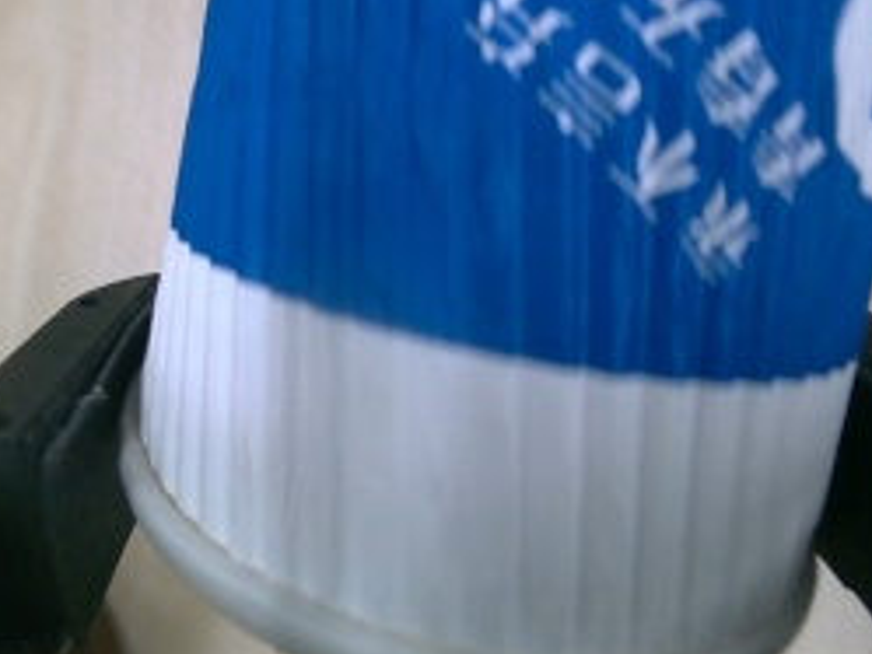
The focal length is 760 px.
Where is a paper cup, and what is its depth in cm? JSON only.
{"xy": [544, 127], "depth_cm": 4.5}
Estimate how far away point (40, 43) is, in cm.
18.2
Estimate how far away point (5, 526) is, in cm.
6.4
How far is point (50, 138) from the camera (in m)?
0.180
